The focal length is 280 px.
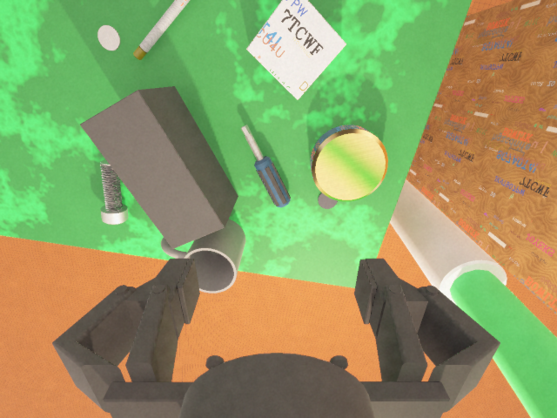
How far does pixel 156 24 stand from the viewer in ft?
0.93

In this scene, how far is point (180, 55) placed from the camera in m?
0.30

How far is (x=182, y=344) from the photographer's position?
1.55 m

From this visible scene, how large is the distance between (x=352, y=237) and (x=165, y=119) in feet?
0.90

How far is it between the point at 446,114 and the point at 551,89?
0.34 m

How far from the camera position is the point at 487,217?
0.64 m

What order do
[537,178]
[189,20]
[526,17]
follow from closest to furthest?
[189,20]
[537,178]
[526,17]

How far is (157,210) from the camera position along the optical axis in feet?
0.95

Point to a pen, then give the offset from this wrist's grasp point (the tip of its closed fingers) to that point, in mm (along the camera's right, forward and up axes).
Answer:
[159, 28], offset (-120, 144, 217)

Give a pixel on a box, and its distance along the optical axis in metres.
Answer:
(164, 163), 0.266 metres

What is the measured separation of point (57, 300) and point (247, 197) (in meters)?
1.61

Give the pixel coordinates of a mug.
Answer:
(212, 263)

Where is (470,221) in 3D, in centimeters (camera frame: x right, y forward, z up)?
(47.7, 69.7, -3.1)

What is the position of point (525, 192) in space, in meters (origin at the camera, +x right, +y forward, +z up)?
(0.491, 0.558, 0.034)

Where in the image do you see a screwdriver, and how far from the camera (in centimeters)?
[267,172], 33.2 centimeters

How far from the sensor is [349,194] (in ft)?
1.07

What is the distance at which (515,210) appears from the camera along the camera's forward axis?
1.882ft

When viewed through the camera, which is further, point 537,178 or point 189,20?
point 537,178

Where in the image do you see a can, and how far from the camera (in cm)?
(348, 163), 31.0 cm

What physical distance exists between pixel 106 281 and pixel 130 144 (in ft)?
4.54

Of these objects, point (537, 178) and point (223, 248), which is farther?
point (537, 178)

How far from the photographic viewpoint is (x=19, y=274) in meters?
1.38

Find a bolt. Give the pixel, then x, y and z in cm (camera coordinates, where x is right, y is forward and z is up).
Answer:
(112,197), at (-21.0, 35.5, 1.5)
